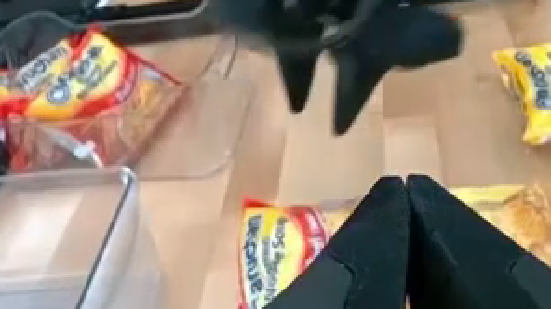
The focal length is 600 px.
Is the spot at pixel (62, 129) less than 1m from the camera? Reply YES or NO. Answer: YES
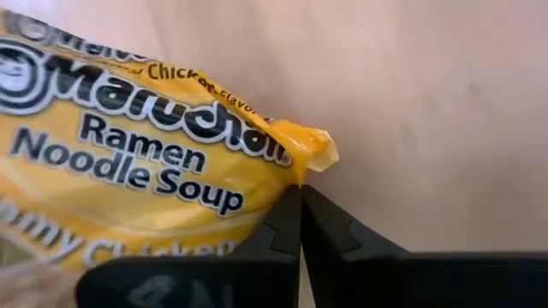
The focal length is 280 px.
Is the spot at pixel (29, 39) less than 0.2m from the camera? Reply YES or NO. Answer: YES
